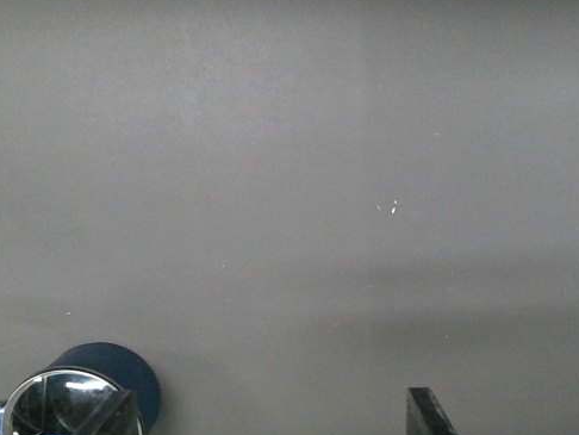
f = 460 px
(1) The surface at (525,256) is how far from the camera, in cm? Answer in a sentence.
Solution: The distance from the camera to the surface at (525,256) comes out to 57.2 cm.
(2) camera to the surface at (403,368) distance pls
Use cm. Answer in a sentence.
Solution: From the viewpoint of this photo, the surface at (403,368) is 60.0 cm away.
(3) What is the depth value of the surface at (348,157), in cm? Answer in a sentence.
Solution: The distance from the camera to the surface at (348,157) comes out to 56.7 cm.
